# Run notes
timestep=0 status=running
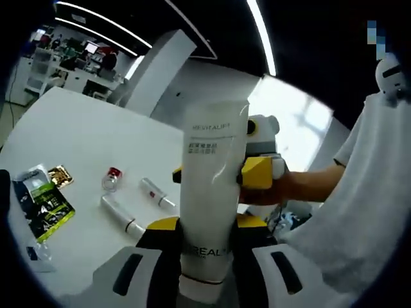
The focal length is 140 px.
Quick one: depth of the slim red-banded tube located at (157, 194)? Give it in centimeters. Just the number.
32.4

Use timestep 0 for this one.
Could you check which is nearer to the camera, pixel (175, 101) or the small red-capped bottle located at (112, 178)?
small red-capped bottle located at (112, 178)

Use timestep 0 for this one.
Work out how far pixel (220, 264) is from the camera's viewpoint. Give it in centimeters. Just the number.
8.0

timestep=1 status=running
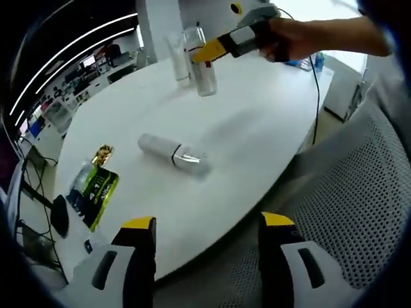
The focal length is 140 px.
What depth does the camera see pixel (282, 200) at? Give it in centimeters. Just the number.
15.6

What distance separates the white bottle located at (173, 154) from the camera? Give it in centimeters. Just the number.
18.4

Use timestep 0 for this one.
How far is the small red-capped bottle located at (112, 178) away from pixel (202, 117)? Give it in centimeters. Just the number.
28.6

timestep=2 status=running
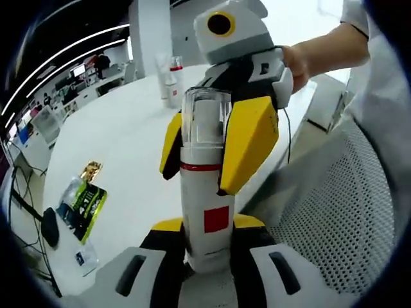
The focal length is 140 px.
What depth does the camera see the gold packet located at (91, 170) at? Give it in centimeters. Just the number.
22.6

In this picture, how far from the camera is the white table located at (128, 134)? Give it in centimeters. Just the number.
31.8

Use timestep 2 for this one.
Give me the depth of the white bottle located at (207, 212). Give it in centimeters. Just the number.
6.6

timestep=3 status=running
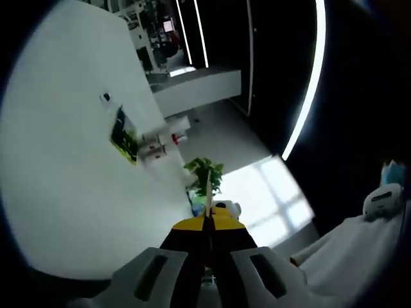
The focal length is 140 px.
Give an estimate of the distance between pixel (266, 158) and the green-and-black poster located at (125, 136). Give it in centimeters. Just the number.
298.1

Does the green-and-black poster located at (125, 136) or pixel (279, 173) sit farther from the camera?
pixel (279, 173)

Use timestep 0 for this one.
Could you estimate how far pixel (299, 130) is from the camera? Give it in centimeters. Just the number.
205.7

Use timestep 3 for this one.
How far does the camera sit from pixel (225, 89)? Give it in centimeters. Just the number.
302.2

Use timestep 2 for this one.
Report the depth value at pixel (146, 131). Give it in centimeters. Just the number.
32.3

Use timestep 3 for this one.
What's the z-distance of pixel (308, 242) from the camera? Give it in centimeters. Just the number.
187.8

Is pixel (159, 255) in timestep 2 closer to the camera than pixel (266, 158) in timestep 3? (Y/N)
Y.

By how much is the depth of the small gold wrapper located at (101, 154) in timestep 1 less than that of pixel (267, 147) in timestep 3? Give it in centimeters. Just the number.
277.1

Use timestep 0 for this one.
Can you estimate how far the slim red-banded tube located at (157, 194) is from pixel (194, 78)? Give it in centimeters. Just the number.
351.4

